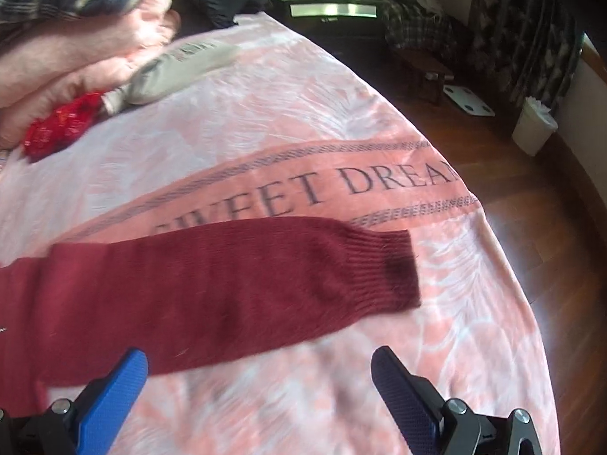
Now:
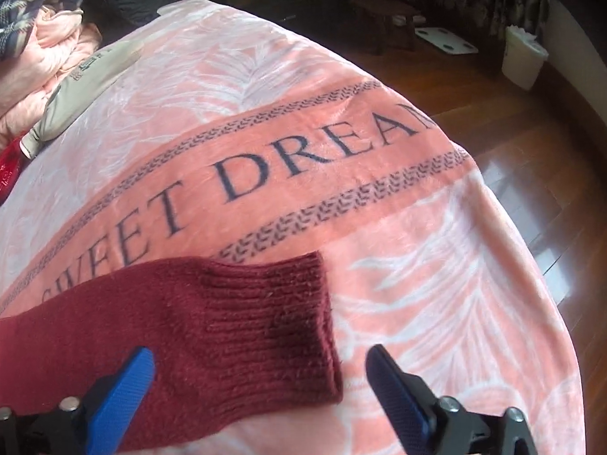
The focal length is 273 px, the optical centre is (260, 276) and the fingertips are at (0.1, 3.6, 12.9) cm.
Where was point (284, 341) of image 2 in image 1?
[394, 269]
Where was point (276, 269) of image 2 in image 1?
[387, 234]
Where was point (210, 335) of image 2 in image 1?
[349, 264]
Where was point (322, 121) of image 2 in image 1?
[398, 161]
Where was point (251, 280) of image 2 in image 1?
[373, 237]
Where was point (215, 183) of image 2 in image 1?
[341, 180]
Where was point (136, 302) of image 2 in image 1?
[289, 239]
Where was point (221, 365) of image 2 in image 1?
[357, 281]
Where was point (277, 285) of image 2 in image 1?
[388, 242]
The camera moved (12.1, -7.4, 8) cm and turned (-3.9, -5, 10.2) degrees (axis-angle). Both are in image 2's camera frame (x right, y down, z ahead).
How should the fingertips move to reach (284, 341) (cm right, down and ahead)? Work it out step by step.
Same point in image 1: (394, 269)
Lens distortion: too large to triangulate
Depth by eye: about 13.0 cm
Right of the camera = (x - centre x) * depth / focal length = (284 - 260) * 13.0 / 273 = 1.1 cm
Down from the camera = (y - centre y) * depth / focal length = (341 - 276) * 13.0 / 273 = 3.1 cm
Offset = (right, down, depth) - fingertips = (1.1, 3.1, 13.0) - (0.1, 3.6, 12.9) = (1.0, -0.5, 0.1) cm
If I closed now, would that point be between the fingertips? yes
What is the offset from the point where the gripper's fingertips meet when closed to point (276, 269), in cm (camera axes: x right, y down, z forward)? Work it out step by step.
Same point in image 1: (387, 234)
Lens distortion: too large to triangulate
Depth by eye: about 14.3 cm
Right of the camera = (x - centre x) * depth / focal length = (276 - 260) * 14.3 / 273 = 0.8 cm
Down from the camera = (y - centre y) * depth / focal length = (269 - 276) * 14.3 / 273 = -0.4 cm
Offset = (right, down, depth) - fingertips = (0.8, -0.4, 14.3) - (0.1, 3.6, 12.9) = (0.7, -4.0, 1.4) cm
If I closed now, would that point be between the fingertips? no
